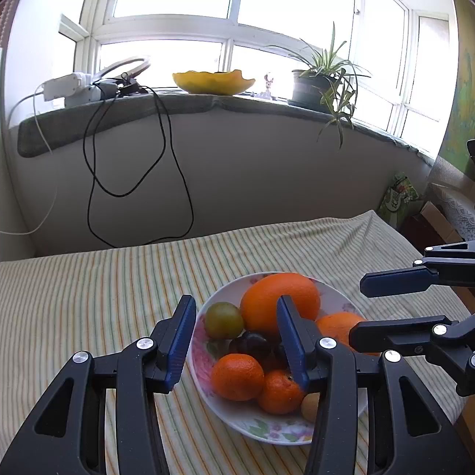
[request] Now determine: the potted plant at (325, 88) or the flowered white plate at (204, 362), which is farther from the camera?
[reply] Farther: the potted plant
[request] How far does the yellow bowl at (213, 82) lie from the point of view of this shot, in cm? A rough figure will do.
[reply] 38 centimetres from the camera.
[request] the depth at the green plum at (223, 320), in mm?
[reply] Looks like 178 millimetres.
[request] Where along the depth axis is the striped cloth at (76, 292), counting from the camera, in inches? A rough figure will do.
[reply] Close to 8 inches.
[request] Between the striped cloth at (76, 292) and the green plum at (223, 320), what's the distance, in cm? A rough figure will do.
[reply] Best guess: 19 centimetres.
